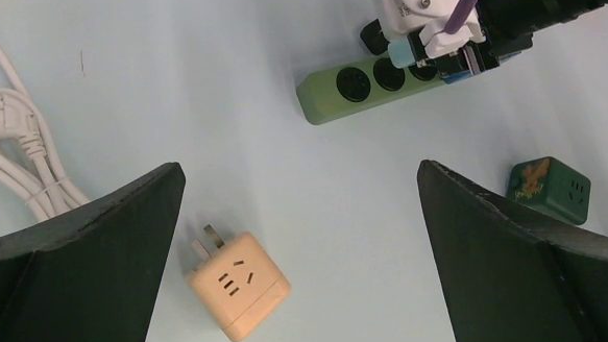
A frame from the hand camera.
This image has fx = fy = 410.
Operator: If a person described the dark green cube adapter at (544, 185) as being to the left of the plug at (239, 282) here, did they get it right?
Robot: no
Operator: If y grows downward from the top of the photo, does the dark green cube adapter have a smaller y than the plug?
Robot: yes
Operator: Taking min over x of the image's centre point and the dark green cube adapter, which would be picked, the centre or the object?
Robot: the centre
